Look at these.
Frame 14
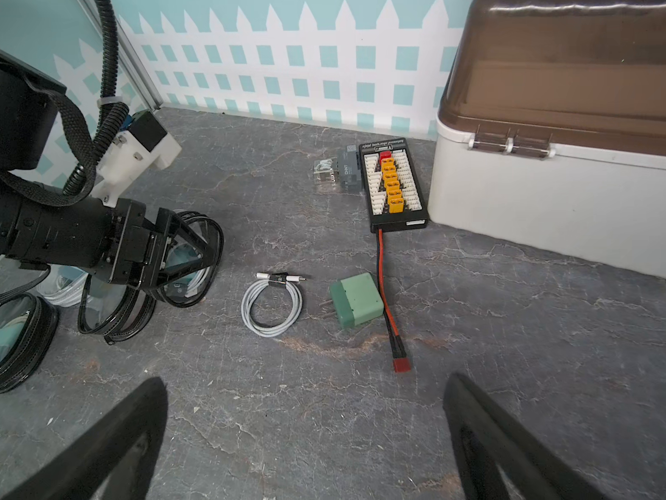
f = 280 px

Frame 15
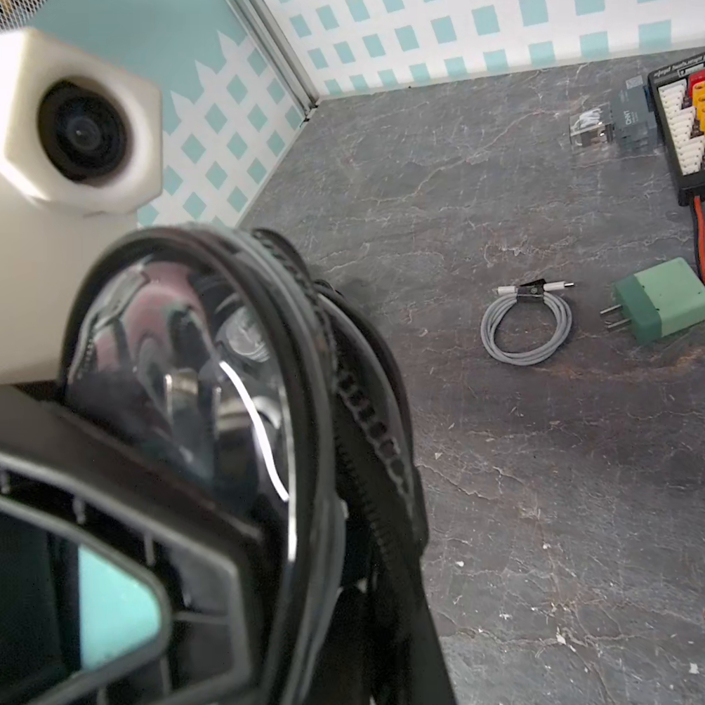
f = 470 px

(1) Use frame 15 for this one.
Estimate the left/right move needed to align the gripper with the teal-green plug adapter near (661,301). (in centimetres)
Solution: right 19.3
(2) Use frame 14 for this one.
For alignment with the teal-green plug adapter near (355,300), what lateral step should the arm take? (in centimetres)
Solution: right 5.2
